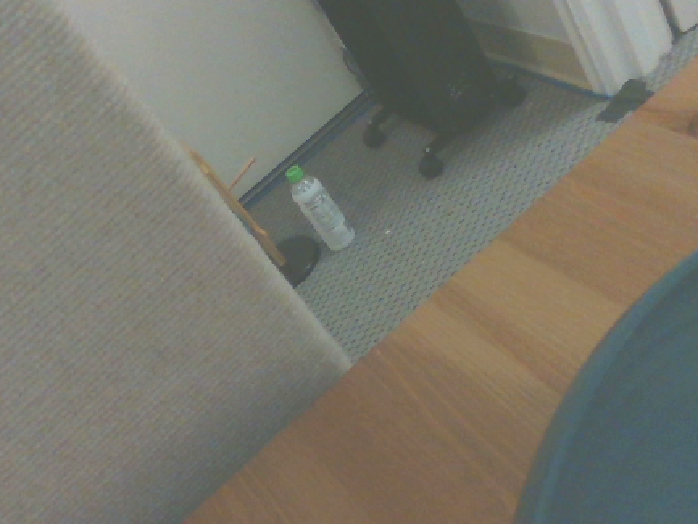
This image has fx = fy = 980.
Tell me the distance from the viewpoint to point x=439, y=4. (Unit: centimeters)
Somewhere near 177 cm.
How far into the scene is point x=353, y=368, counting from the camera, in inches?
Close to 19 in.
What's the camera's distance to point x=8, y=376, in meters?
I'd say 0.43 m.
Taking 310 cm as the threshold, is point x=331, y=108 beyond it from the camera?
No
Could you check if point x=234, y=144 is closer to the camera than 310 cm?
Yes
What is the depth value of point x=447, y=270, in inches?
65 in.
